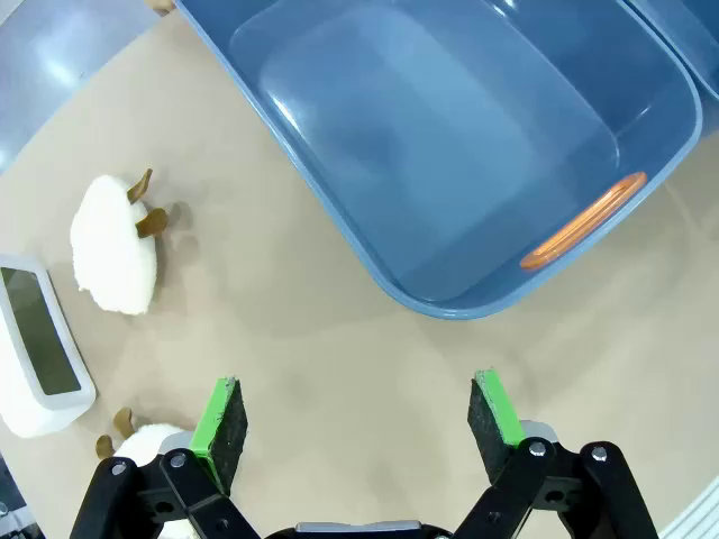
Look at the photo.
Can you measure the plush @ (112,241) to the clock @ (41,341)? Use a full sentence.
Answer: A string stretched from the plush @ (112,241) to the clock @ (41,341) would measure 9.9 cm.
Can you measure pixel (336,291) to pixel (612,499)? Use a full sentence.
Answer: A string stretched from pixel (336,291) to pixel (612,499) would measure 20.9 cm.
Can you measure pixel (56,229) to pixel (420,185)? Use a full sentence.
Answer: A string stretched from pixel (56,229) to pixel (420,185) would measure 32.0 cm.
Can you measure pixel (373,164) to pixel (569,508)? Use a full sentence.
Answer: A string stretched from pixel (373,164) to pixel (569,508) would measure 23.4 cm.
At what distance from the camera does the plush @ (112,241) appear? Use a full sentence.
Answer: The plush @ (112,241) lies at roughly 25.1 cm from the camera.
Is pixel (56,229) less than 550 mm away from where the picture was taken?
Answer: yes
